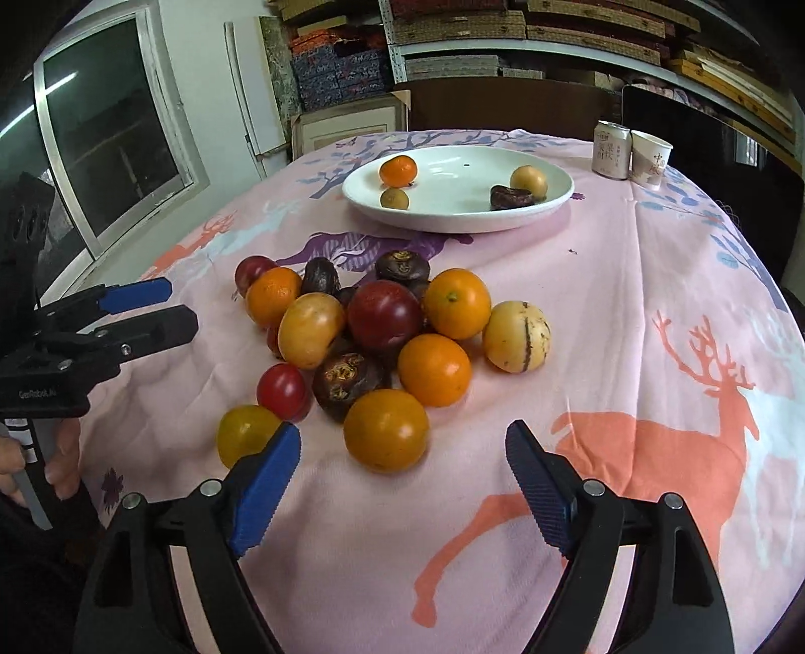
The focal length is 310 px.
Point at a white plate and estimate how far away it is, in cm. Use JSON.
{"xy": [448, 193], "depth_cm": 32.0}
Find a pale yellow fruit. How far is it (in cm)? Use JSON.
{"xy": [518, 332], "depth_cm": 14.8}
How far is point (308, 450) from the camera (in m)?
0.15
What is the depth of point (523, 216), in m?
0.22
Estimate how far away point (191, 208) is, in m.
1.02
